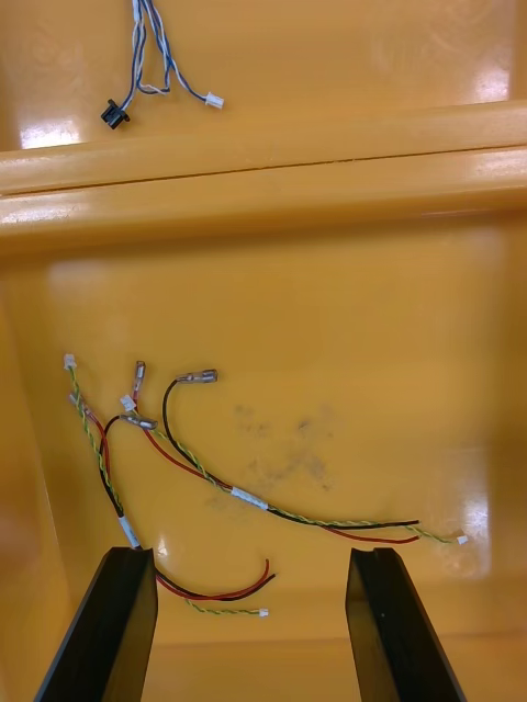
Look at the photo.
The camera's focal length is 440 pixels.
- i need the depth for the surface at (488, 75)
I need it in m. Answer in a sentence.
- The surface at (488, 75) appears at a camera distance of 0.207 metres.
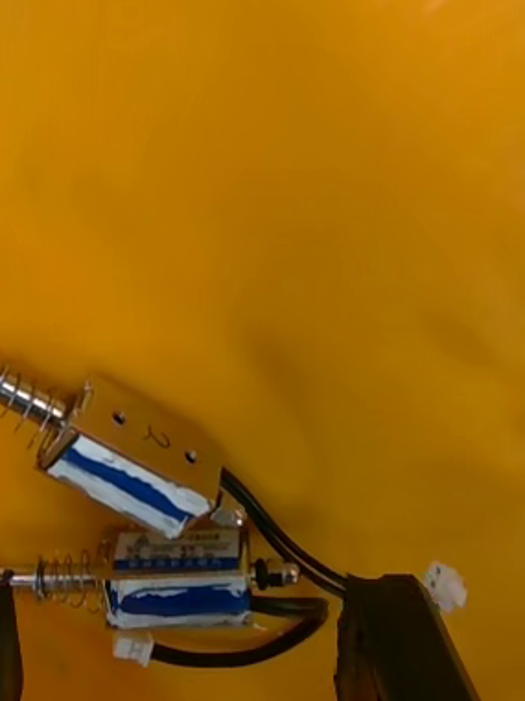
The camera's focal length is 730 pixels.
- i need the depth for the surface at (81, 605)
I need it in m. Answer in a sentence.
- The surface at (81, 605) appears at a camera distance of 0.163 metres.
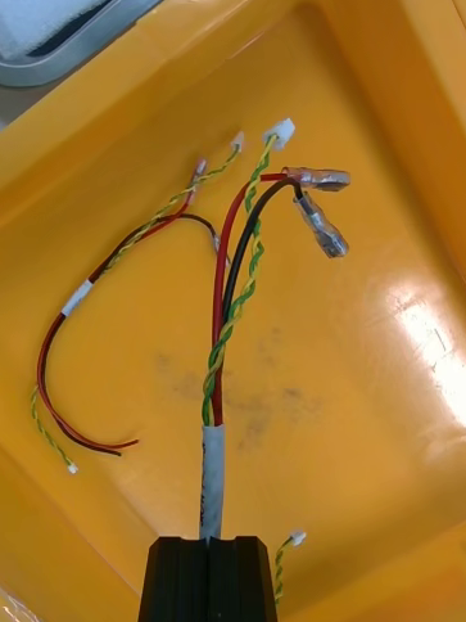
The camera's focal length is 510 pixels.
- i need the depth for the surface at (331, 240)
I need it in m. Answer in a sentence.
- The surface at (331, 240) appears at a camera distance of 0.252 metres.
